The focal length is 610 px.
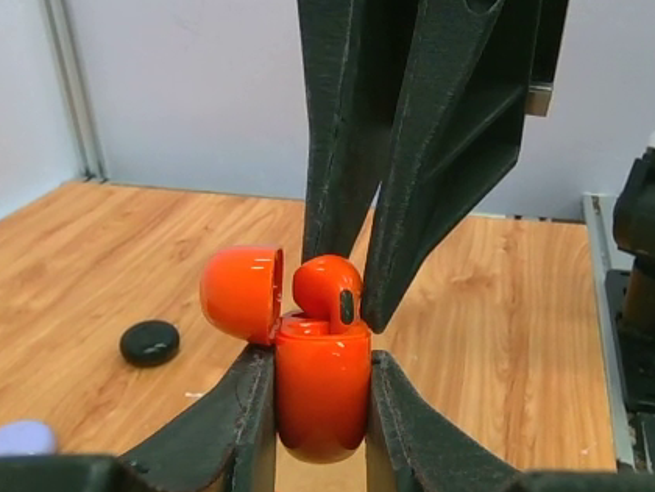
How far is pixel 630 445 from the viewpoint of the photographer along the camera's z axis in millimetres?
401

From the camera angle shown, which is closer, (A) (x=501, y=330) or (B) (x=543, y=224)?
(A) (x=501, y=330)

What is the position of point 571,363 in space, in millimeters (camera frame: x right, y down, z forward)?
(193, 93, 477)

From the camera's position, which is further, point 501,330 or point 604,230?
point 604,230

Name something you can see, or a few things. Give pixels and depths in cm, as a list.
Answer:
- orange earbud (328, 285): 12.6 cm

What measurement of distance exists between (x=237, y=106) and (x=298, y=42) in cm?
12.9

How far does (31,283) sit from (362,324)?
0.59 metres

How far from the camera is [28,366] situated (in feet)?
1.64

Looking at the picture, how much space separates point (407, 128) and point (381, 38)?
33mm

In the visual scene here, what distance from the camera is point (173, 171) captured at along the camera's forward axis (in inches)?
37.26

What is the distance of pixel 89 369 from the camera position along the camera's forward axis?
493 millimetres

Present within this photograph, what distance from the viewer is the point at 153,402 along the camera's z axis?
454 millimetres

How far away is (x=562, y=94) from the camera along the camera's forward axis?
739 mm

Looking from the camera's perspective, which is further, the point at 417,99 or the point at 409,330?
the point at 409,330

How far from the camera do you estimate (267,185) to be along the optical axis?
0.91 metres

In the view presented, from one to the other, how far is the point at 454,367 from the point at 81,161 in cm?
72.7

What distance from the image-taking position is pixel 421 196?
0.14m

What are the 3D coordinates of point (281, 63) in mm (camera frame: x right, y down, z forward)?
(-61, -241, 821)
